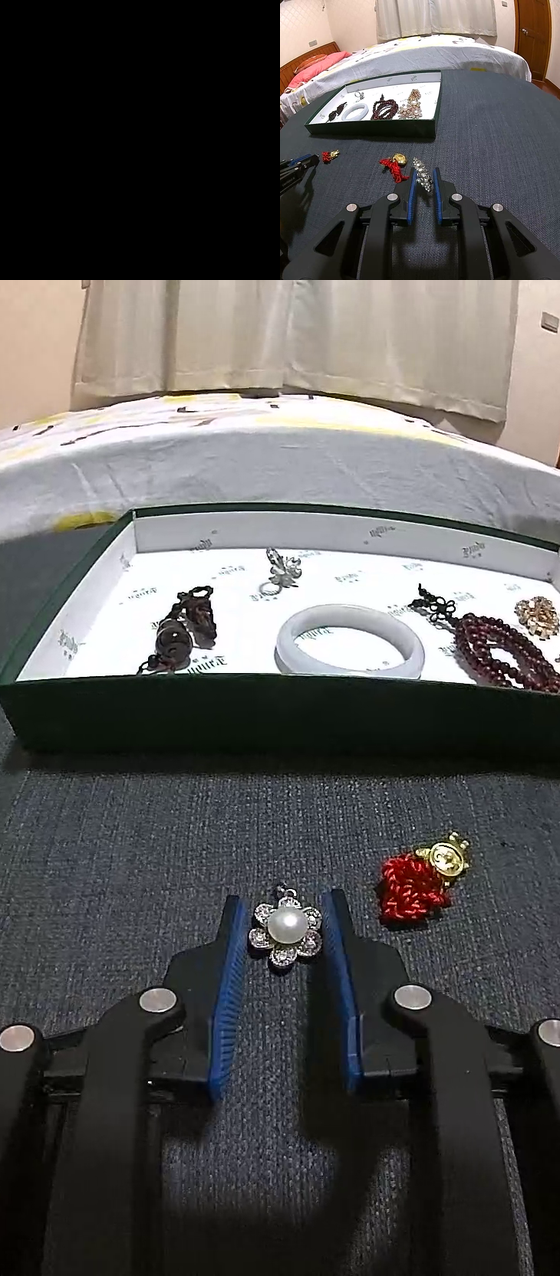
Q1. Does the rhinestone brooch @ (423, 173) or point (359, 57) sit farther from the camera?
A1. Point (359, 57)

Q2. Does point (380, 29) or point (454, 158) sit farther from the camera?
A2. Point (380, 29)

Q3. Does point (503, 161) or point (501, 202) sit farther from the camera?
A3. Point (503, 161)

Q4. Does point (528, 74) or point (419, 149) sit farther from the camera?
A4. Point (528, 74)

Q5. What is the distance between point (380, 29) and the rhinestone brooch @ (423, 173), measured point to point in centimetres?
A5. 208.7 cm

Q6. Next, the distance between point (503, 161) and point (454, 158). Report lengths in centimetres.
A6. 6.7 cm

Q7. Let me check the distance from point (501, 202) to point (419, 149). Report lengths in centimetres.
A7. 12.8 cm

